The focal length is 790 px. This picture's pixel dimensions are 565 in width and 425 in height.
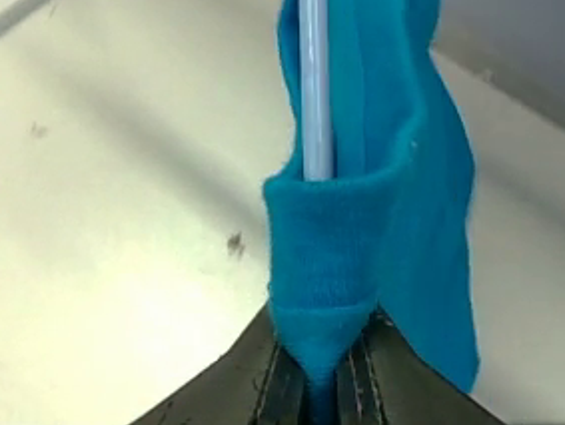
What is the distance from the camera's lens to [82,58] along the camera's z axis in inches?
27.34

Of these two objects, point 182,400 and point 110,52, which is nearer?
point 182,400

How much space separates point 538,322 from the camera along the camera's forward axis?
0.571 metres

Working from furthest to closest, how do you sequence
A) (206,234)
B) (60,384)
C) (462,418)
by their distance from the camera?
(206,234) > (60,384) > (462,418)

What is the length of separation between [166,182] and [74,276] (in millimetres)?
102

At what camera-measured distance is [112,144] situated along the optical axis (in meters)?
0.652

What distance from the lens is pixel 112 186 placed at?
24.92 inches

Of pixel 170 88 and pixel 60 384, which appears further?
pixel 170 88

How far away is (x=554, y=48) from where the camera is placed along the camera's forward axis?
64.4 centimetres

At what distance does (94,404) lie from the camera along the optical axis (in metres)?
0.549

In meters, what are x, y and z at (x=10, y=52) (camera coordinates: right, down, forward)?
(-0.238, -0.140, 0.699)

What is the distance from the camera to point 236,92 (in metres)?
0.676

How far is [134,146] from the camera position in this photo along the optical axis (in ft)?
2.135

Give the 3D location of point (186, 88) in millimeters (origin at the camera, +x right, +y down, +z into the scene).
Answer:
(-82, -106, 678)

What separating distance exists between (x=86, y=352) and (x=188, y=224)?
0.122 m

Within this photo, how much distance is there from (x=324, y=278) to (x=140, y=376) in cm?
47.4

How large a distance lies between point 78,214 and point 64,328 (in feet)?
0.307
